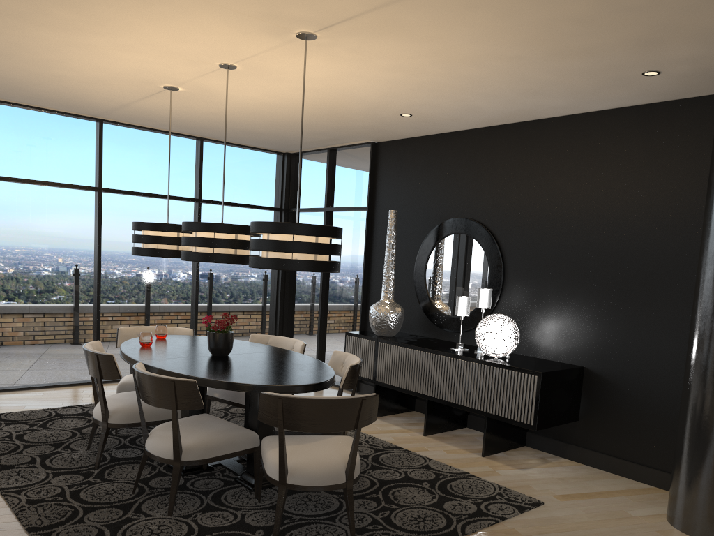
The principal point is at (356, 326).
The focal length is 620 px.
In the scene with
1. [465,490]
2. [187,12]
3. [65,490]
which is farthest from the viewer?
[465,490]

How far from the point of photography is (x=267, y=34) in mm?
3500

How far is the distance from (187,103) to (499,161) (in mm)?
2758

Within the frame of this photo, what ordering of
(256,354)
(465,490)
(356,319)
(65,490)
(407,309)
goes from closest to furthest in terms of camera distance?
(65,490) → (465,490) → (256,354) → (407,309) → (356,319)

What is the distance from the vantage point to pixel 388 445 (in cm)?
498

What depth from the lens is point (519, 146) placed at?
206 inches

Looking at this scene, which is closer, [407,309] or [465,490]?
[465,490]

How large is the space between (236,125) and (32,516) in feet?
13.8

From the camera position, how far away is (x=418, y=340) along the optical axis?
577 cm

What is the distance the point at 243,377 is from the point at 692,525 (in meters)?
2.79

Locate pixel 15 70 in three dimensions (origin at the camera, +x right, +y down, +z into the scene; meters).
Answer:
(-2.56, -1.92, 4.61)

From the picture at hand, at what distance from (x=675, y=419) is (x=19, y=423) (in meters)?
5.00

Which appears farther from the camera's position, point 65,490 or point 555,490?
point 555,490

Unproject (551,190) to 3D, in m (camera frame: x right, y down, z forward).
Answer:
(1.59, -1.11, 5.03)

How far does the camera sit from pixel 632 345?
14.9ft

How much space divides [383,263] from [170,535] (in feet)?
13.1

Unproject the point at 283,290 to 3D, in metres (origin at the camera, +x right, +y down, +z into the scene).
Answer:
(-0.93, -0.46, 7.82)

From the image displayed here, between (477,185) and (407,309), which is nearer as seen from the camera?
(477,185)

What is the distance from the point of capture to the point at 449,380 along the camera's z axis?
5.12m

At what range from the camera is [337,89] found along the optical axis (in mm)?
4576

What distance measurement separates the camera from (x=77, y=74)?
181 inches

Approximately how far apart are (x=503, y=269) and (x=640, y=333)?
130cm

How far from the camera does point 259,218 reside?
759cm
